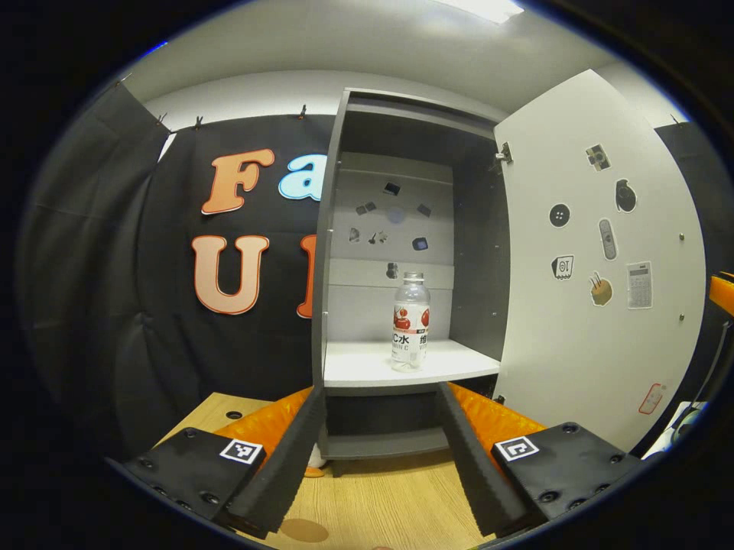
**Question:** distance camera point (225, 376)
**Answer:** It's about 29in away.

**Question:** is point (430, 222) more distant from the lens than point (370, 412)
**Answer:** yes

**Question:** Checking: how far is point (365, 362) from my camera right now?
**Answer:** I'd say 18in.

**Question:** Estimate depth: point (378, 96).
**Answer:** Point (378, 96) sits about 16in away.

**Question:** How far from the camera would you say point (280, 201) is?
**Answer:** 31in or so.

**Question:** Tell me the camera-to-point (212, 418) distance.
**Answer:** Around 21in.

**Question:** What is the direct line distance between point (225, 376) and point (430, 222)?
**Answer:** Approximately 37in.

